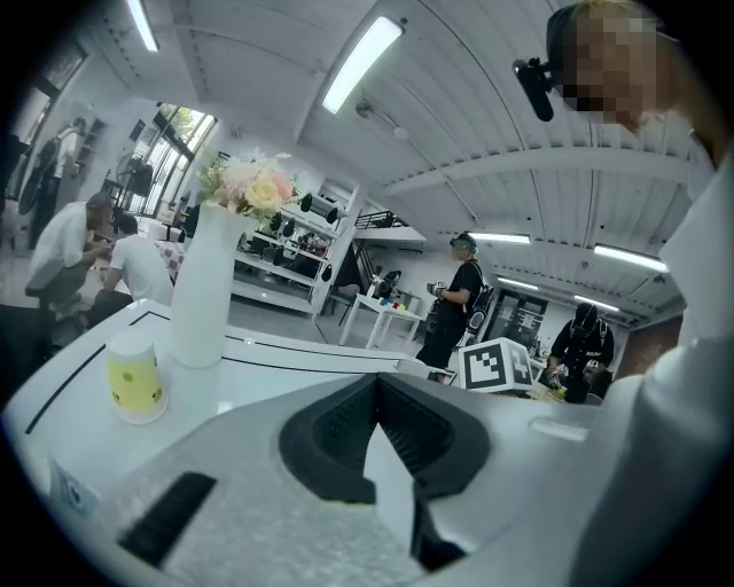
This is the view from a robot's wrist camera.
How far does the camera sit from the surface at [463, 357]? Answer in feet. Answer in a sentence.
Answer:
The surface at [463, 357] appears at a camera distance of 0.7 feet.
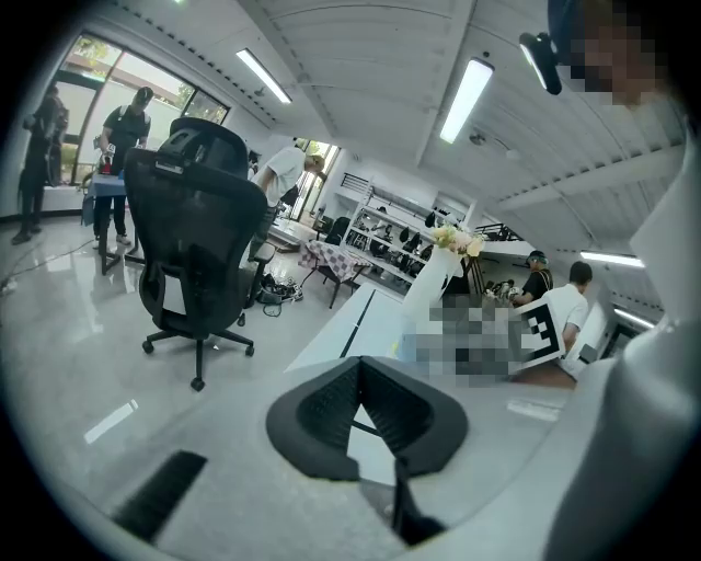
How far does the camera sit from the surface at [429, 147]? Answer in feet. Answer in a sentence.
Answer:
The surface at [429, 147] appears at a camera distance of 7.6 feet.
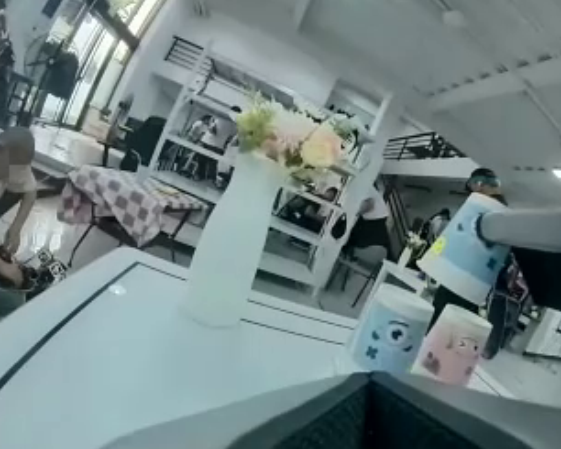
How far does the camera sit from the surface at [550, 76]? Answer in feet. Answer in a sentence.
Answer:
The surface at [550, 76] appears at a camera distance of 4.5 feet.
